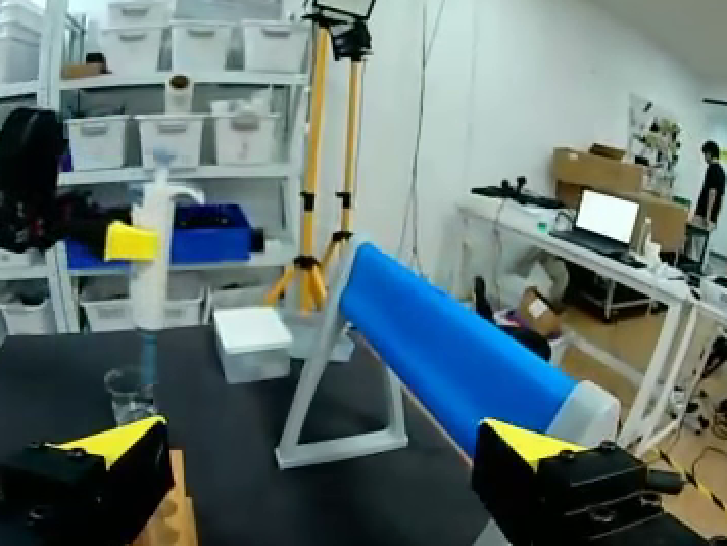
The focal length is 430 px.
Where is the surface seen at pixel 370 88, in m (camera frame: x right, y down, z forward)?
(0.057, -1.093, 2.409)

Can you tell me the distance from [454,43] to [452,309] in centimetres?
277.9

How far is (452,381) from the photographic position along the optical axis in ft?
0.83

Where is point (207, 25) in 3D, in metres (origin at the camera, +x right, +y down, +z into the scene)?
(-0.649, -1.069, 1.546)

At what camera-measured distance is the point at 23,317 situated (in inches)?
62.13

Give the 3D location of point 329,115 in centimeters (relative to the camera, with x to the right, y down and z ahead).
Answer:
(-18.1, -89.3, 233.3)

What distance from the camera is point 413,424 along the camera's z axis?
0.56 m

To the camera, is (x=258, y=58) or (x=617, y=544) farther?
(x=258, y=58)

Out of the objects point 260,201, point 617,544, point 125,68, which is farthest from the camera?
point 260,201

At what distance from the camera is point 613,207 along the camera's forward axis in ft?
6.05

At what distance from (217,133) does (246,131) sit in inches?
4.86

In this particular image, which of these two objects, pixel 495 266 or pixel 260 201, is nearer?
pixel 260 201

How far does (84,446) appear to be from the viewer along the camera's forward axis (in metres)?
0.11

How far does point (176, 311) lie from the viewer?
6.201 feet

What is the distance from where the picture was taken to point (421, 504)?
42.5cm

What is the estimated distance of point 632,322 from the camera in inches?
113.00

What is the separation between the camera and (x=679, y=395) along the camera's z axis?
1.90m

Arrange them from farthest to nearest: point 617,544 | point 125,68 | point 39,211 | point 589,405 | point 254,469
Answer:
1. point 125,68
2. point 254,469
3. point 39,211
4. point 589,405
5. point 617,544

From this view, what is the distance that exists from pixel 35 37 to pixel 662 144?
5290 millimetres

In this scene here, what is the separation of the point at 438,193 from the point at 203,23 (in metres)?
1.82

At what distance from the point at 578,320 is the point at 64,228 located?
3.20 metres

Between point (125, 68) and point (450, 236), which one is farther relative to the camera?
point (450, 236)

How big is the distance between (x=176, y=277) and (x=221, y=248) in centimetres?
44.9
